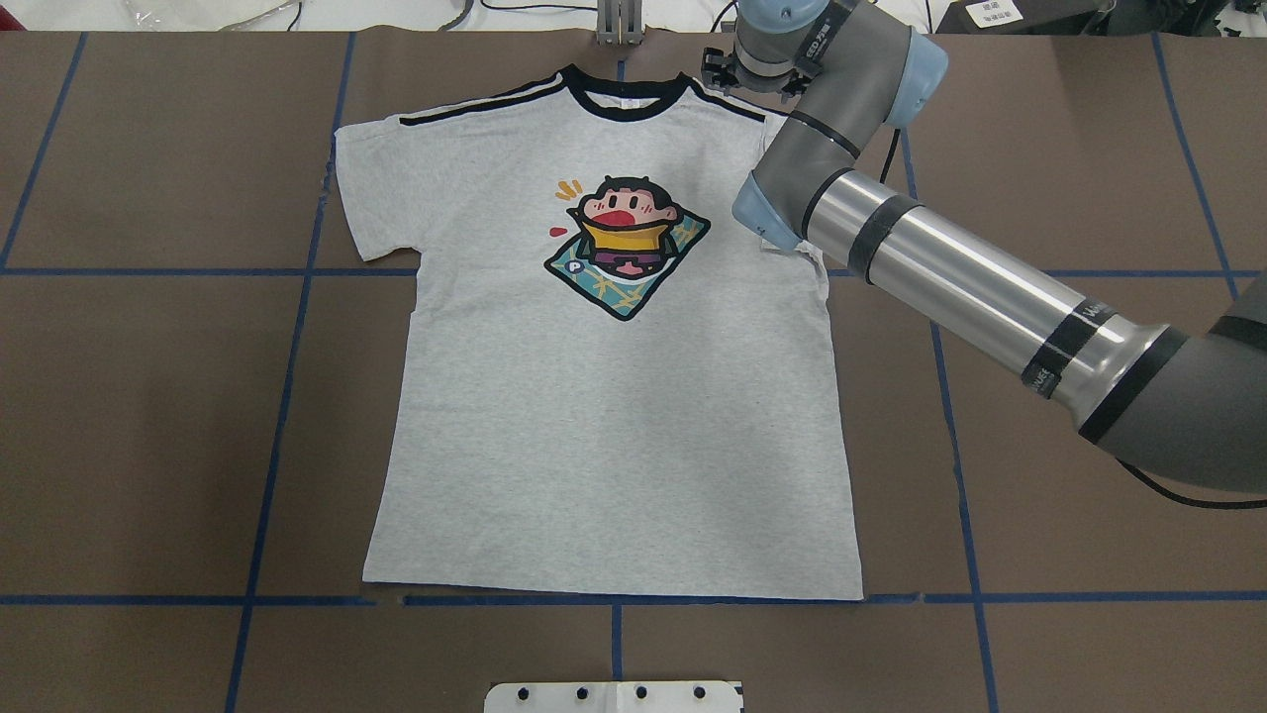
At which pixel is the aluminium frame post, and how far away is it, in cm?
(619, 22), 99.2 cm
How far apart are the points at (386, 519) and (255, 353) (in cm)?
27.4
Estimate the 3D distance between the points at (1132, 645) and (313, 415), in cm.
95.7
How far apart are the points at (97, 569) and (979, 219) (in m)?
1.147
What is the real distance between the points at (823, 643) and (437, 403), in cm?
51.3
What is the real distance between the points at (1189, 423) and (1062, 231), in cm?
58.5
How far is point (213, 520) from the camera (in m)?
0.784
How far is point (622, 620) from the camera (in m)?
0.752
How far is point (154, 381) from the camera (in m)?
0.835
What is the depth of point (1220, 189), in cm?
95.5
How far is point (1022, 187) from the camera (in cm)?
95.0
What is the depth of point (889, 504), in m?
0.796
